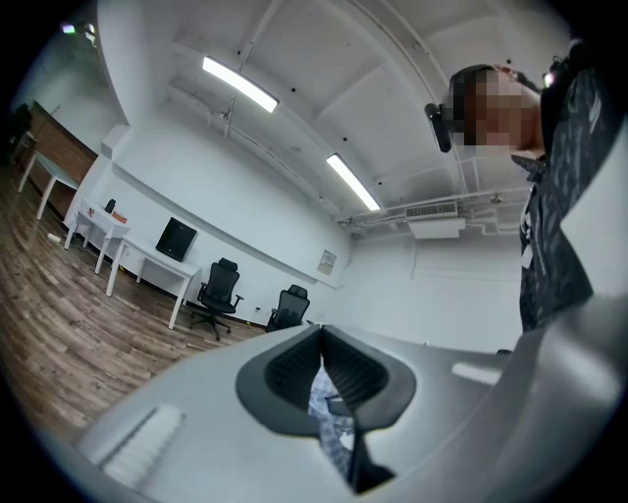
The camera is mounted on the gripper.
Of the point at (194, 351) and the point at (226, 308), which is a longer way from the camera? The point at (226, 308).
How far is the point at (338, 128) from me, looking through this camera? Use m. ~1.86 metres.
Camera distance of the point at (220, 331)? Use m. ~1.84 metres.
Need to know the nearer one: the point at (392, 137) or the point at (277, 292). The point at (392, 137).
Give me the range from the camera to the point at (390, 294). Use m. ~2.77 metres.
